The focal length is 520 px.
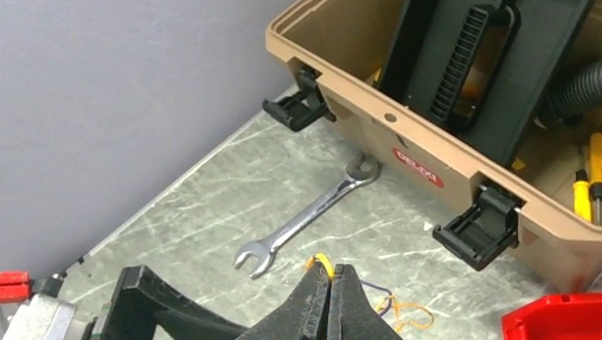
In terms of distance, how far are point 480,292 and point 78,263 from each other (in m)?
0.56

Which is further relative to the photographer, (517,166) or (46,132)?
(46,132)

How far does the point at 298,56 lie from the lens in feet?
1.89

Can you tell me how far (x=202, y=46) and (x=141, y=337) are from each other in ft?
1.53

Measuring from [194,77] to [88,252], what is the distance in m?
0.30

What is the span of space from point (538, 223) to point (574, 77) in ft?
0.68

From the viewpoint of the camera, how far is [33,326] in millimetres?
283

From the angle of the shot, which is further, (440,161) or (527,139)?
(527,139)

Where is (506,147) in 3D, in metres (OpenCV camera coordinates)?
(0.224, -0.025, 0.544)

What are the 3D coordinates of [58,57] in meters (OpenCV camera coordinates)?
(-0.278, -0.129, 0.633)

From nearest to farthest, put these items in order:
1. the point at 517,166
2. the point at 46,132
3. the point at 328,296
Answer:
the point at 328,296 < the point at 517,166 < the point at 46,132

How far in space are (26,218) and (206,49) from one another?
329 millimetres

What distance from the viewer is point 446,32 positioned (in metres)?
0.61

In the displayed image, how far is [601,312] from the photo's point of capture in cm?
43.2

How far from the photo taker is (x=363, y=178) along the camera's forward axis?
0.67 meters

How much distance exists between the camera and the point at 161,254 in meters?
0.71

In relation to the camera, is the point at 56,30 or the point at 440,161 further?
the point at 56,30

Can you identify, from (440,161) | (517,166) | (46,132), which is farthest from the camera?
(46,132)

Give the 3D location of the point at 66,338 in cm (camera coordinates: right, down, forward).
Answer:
(-12.9, 9.4, 29.2)

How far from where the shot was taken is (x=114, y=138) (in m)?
0.73

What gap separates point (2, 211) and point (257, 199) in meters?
0.32

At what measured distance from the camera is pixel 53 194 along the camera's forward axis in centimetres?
71.6

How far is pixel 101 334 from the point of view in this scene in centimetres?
34.0
